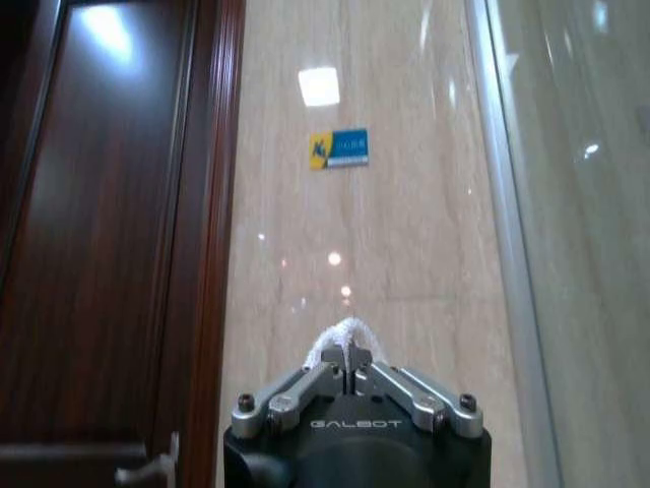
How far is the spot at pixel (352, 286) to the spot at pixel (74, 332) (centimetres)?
Looks like 65.4 centimetres.

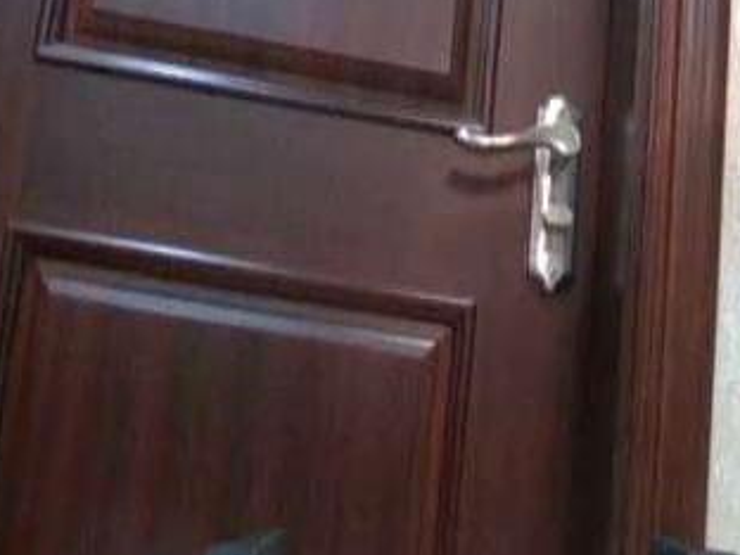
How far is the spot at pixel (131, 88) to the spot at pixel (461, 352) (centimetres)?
Looks like 37.4 centimetres.

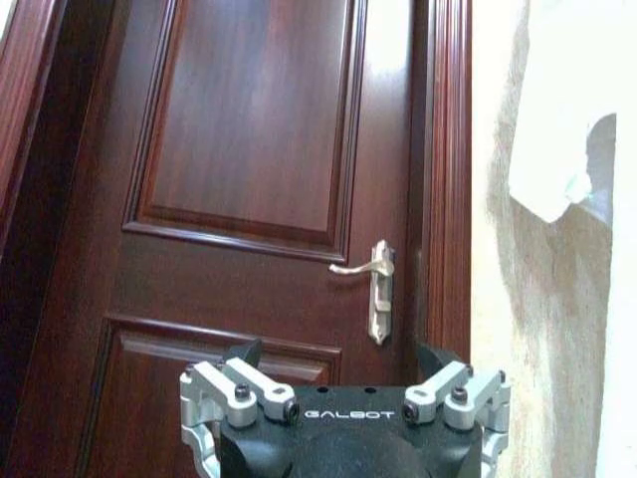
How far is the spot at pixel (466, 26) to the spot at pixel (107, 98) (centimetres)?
Looks like 73.5 centimetres.

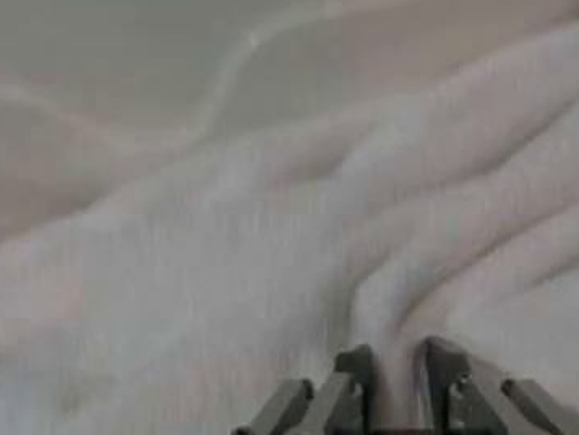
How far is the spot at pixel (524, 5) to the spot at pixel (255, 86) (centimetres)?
Looks like 15.7 centimetres.

